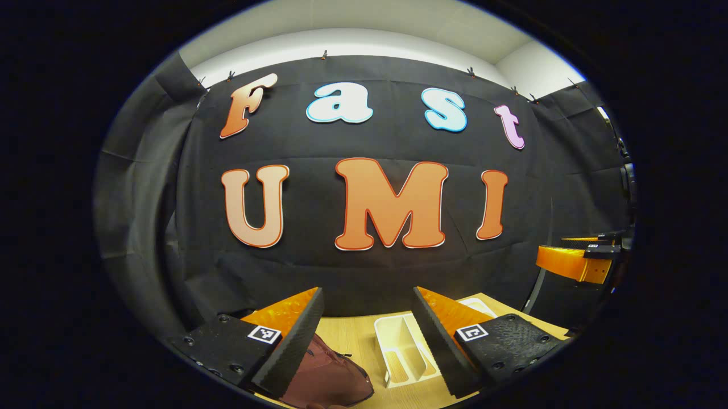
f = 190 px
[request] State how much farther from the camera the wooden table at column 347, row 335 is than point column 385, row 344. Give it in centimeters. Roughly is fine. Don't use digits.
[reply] Ten centimetres
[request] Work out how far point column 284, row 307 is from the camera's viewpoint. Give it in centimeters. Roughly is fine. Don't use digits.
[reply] Nine centimetres
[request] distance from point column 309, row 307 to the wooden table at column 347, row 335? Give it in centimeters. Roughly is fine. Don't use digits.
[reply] Sixty-two centimetres
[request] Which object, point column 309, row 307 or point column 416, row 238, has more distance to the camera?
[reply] Point column 416, row 238
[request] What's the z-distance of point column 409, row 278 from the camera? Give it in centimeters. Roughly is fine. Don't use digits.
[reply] Sixty centimetres
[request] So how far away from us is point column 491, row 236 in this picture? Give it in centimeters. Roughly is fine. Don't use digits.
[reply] Sixty-one centimetres
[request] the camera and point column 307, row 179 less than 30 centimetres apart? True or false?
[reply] False
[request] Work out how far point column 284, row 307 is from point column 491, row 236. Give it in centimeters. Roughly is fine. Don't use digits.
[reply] Seventy-eight centimetres
